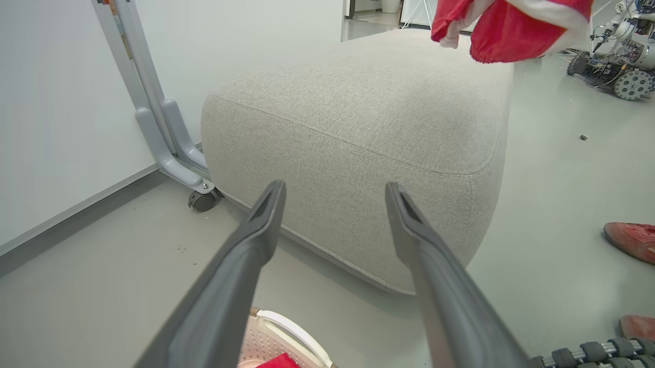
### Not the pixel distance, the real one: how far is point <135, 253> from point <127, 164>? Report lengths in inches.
around 9.3 inches

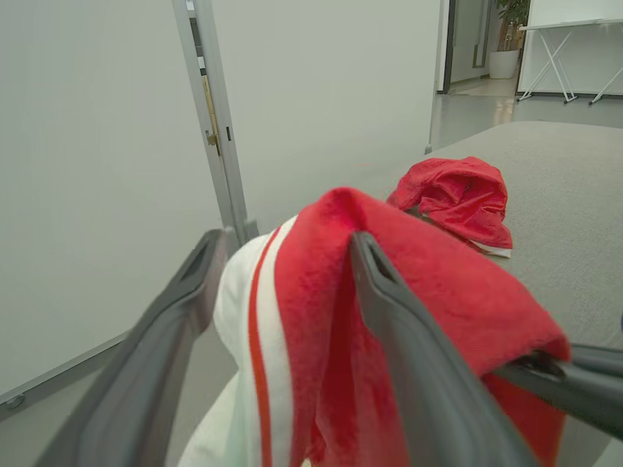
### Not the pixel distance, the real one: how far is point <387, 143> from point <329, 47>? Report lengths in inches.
around 17.5 inches

